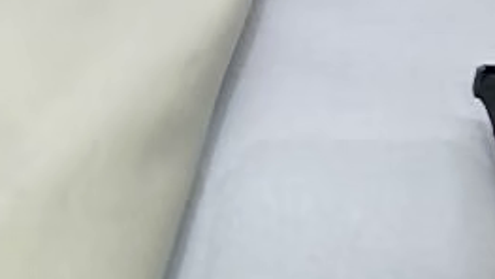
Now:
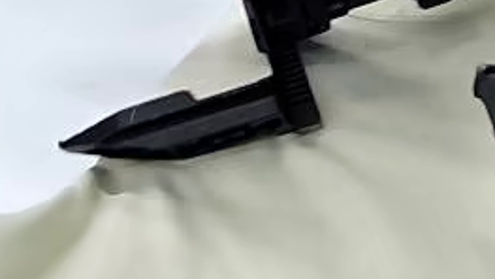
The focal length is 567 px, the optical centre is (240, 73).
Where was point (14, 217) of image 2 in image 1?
out of view
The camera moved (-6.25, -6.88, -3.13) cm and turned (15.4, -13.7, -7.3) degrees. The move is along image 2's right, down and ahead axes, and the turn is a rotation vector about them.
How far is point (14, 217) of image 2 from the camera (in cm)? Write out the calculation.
In image 1: out of view, so can't triangulate
Estimated depth ≈ 20.9 cm
